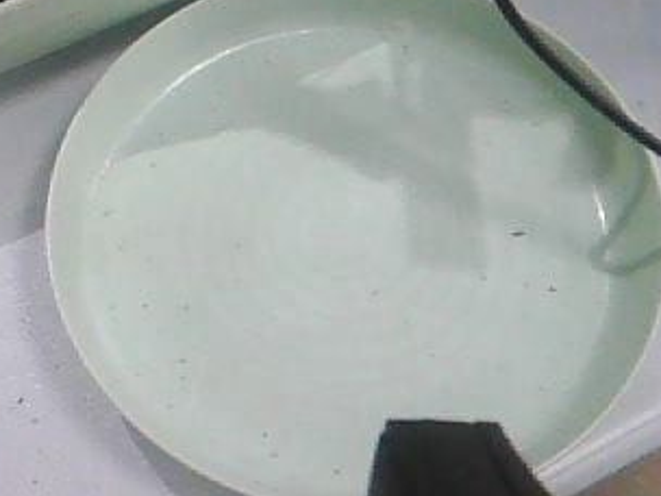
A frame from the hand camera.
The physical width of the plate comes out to 0.181m.
